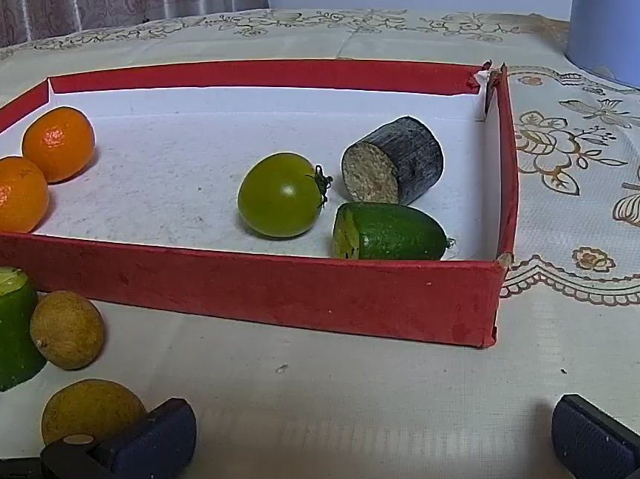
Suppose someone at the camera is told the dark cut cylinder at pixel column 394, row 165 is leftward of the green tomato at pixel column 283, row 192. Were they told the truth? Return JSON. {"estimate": "no"}
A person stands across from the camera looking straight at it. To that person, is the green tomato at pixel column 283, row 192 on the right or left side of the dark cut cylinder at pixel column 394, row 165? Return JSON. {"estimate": "right"}
